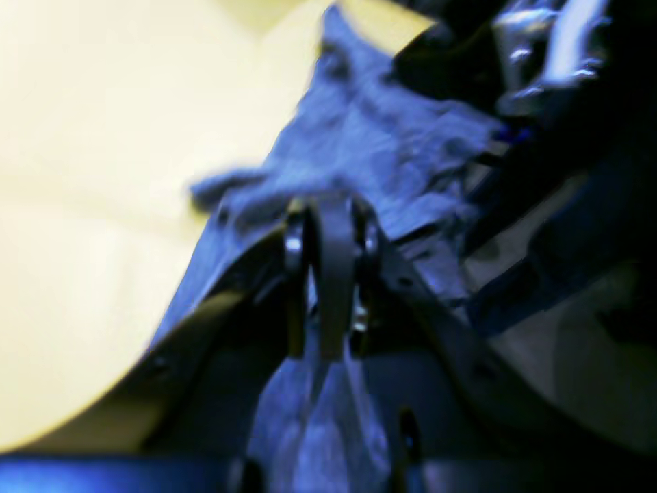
Using depth, how far is the point at column 55, row 398 from the point at column 110, row 258? Use a full sentence.
The estimated distance from the point at column 110, row 258 to the point at column 55, row 398 is 69 mm.

Let me know the depth of the point at column 79, row 229. Use a full sentence.
From where the picture was taken, the point at column 79, row 229 is about 197 mm away.

Pick the farther one: the point at column 100, row 436 or the point at column 55, row 398. Use a full sentence.
Comparing the point at column 100, row 436 with the point at column 55, row 398, the object at greater depth is the point at column 55, row 398.

